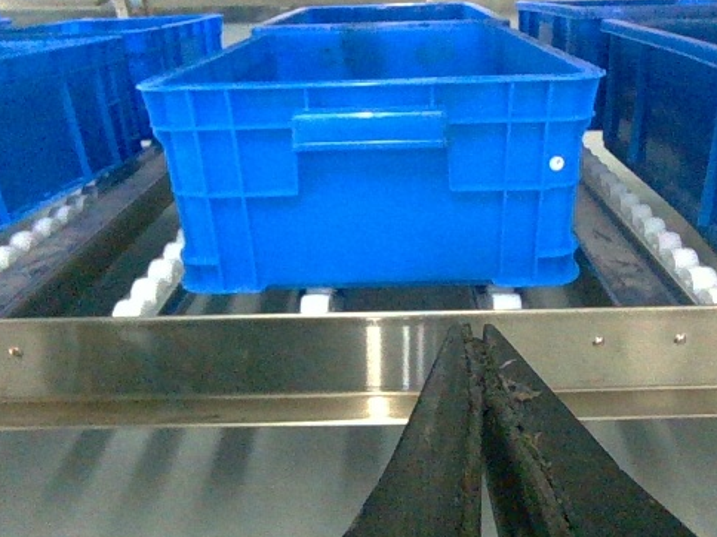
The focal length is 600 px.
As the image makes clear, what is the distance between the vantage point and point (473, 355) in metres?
0.09

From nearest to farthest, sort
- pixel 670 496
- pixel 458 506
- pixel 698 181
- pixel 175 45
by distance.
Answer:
pixel 458 506 < pixel 698 181 < pixel 670 496 < pixel 175 45

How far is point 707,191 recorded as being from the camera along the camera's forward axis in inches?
19.28

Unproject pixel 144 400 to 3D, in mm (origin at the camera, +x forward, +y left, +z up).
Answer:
(426, 148, -92)

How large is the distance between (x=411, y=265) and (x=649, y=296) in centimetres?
18.1

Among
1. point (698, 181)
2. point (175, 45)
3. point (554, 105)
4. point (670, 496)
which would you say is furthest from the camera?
point (175, 45)

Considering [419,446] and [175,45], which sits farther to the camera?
[175,45]

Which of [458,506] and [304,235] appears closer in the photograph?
[458,506]

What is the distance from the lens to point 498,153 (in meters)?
0.39

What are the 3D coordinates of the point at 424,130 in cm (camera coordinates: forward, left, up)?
(37.6, -4.3, 8.9)

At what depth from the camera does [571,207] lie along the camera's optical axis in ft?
1.36

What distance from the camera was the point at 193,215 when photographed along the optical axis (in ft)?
1.42

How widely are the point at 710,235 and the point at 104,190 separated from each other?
687mm

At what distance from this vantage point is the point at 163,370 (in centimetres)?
41.2

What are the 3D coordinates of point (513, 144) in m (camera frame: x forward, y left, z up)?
(0.389, -0.105, 0.084)

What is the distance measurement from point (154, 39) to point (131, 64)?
0.211ft

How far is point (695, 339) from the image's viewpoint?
390 millimetres

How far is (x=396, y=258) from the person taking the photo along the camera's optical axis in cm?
43.5

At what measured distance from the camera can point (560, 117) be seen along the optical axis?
0.38 meters

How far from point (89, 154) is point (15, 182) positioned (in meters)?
0.13

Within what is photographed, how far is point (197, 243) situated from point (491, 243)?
21.6cm

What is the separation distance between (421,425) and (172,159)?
1.255 feet

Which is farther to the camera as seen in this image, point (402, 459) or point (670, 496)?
point (670, 496)
